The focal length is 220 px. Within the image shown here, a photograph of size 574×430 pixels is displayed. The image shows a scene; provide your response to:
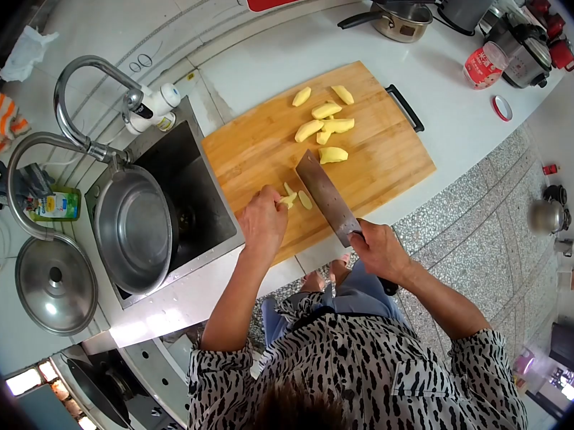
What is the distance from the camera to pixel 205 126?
0.456 m

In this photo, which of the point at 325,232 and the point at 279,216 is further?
the point at 325,232

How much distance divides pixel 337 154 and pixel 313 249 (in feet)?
0.603

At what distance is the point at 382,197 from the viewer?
384 mm

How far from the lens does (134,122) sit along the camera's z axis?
15.33 inches

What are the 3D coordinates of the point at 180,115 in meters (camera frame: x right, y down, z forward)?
(-0.269, -0.246, 0.466)

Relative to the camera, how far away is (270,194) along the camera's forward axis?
0.344 m

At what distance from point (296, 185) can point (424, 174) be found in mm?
259

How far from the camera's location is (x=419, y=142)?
374 mm

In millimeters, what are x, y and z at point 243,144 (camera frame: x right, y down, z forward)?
(-86, -140, 419)

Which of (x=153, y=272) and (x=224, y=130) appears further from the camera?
(x=153, y=272)

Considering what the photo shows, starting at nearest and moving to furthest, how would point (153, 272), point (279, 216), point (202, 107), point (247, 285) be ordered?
point (247, 285) < point (279, 216) < point (202, 107) < point (153, 272)

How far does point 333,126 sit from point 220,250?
33.4 centimetres

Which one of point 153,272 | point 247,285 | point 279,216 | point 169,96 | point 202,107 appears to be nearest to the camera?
point 247,285

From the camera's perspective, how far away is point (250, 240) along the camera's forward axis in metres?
0.325

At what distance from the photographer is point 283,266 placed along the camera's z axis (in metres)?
0.424

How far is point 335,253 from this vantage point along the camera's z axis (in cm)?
41.7

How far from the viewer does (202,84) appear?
0.463m

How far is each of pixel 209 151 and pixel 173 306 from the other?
1.256ft

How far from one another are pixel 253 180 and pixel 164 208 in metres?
0.230

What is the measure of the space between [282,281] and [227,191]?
0.208m

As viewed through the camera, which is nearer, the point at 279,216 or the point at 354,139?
the point at 279,216

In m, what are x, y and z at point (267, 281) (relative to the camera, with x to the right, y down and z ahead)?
(-0.039, 0.132, 0.427)
